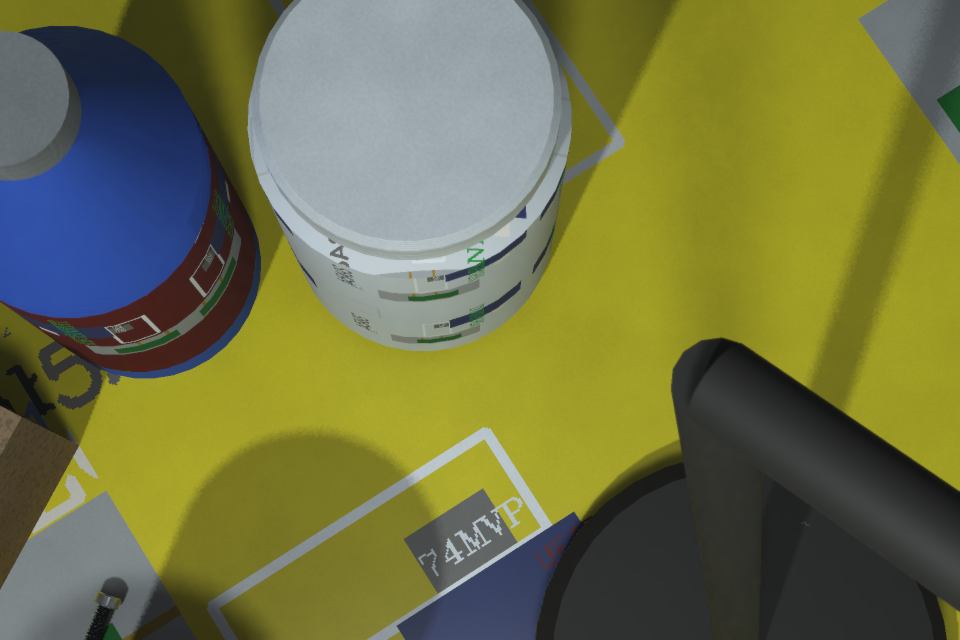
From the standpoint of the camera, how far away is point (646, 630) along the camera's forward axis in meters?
0.561

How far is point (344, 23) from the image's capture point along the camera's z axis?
18.08 inches

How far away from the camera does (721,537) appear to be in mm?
323

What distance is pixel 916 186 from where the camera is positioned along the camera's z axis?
0.601m

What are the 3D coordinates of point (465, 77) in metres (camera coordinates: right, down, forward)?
(-0.003, -0.058, 0.457)

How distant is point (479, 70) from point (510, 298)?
0.109 meters

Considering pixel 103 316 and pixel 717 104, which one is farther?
pixel 717 104

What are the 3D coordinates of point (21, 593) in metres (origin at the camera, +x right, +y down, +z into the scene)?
(-0.138, 0.082, 0.580)

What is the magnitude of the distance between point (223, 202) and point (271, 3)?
123mm

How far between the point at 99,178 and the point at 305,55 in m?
0.058

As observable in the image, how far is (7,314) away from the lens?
594mm

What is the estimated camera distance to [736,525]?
312 millimetres

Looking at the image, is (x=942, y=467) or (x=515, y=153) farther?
(x=942, y=467)

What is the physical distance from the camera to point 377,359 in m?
0.592

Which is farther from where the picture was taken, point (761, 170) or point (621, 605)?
point (761, 170)

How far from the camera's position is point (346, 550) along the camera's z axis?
1.911 ft

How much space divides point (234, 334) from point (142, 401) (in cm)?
3.5
